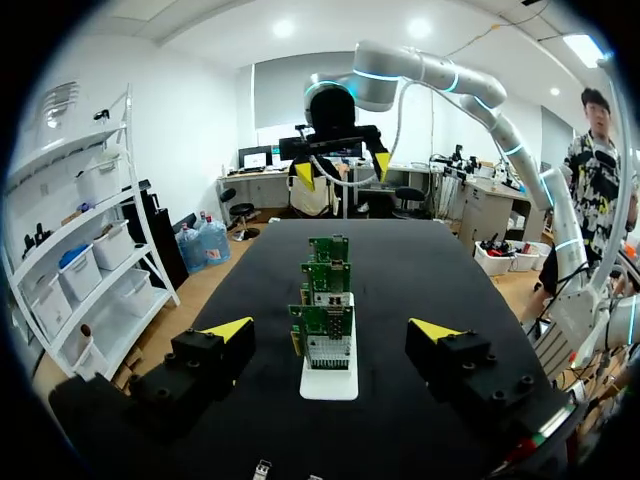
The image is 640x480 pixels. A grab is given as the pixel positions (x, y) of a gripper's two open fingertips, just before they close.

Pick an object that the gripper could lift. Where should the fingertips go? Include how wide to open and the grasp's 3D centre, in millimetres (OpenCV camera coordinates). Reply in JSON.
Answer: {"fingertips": [[282, 320], [362, 322]], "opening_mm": 85, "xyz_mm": [-8, 80, 207]}

